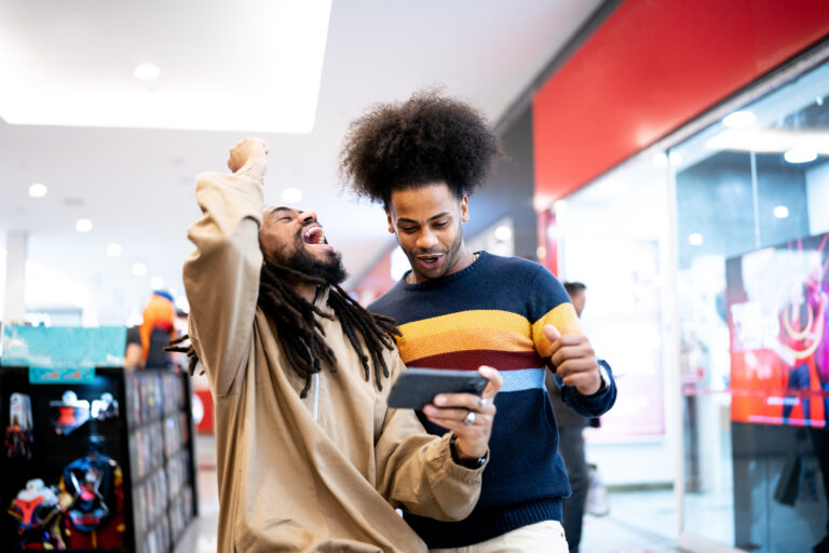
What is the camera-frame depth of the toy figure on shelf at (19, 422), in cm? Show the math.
Edge pixels: (21, 393), (17, 458)
Actual size across the view ~ 28.2 cm
Size in the image = sqrt((21 - 17)**2 + (458 - 393)**2) = 65 px
Focal length ~ 720 px
Depth = focal length * actual size / size in the image = 720 * 28.2 / 65 = 312.4 cm
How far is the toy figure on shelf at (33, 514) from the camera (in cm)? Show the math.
Edge pixels: (36, 478), (36, 550)
Actual size across the view ~ 30.6 cm
Size in the image = 550 - 478 = 72 px
Depth = focal length * actual size / size in the image = 720 * 30.6 / 72 = 306.0 cm
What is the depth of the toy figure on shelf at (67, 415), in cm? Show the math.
Edge pixels: (69, 390), (69, 435)
Actual size across the view ~ 19.9 cm
Size in the image = 435 - 390 = 45 px
Depth = focal length * actual size / size in the image = 720 * 19.9 / 45 = 318.4 cm
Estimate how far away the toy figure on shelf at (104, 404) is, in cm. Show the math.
Edge pixels: (105, 392), (104, 420)
Actual size across the view ~ 12.9 cm
Size in the image = sqrt((105 - 104)**2 + (420 - 392)**2) = 28 px
Depth = focal length * actual size / size in the image = 720 * 12.9 / 28 = 331.7 cm
